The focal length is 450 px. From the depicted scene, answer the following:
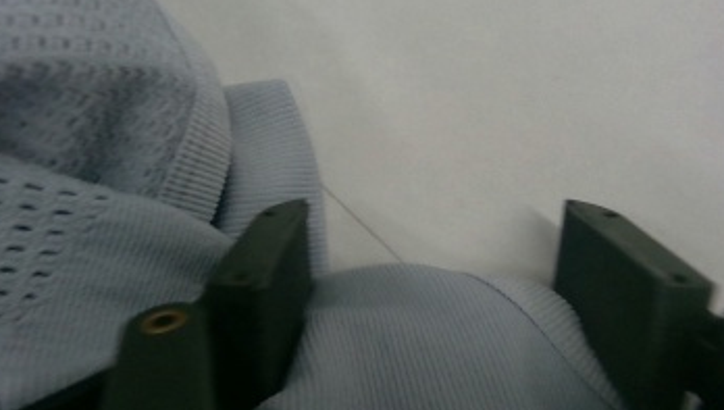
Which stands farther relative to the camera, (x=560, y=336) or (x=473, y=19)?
(x=473, y=19)

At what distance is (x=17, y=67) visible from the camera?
0.079 m

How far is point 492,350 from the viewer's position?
0.076 m

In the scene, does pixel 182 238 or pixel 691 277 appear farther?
pixel 182 238

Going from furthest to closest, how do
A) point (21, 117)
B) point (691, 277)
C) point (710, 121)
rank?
point (710, 121) → point (21, 117) → point (691, 277)

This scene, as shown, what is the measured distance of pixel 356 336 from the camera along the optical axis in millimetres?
81

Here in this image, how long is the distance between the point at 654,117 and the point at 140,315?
12.4cm

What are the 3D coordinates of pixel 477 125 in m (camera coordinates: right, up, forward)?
(0.031, 0.021, 0.119)

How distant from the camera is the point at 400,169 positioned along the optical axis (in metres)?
0.119

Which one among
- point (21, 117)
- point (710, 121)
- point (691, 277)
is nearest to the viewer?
point (691, 277)

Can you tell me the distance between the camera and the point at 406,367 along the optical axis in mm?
76

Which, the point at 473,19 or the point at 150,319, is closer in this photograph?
the point at 150,319

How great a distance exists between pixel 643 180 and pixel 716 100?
0.030 meters

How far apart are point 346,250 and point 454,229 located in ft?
0.091

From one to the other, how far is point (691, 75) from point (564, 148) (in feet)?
0.132

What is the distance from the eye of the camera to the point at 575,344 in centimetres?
7.8

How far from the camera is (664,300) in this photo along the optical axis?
6.2 cm

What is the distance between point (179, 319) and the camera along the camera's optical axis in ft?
0.220

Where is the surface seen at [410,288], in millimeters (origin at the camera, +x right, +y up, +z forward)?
(10, -16, 87)

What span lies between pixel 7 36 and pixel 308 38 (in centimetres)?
7.2

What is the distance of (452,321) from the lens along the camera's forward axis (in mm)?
80

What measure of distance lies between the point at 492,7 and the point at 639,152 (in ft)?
0.188

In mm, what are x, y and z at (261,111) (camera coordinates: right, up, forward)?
(-23, 22, 107)
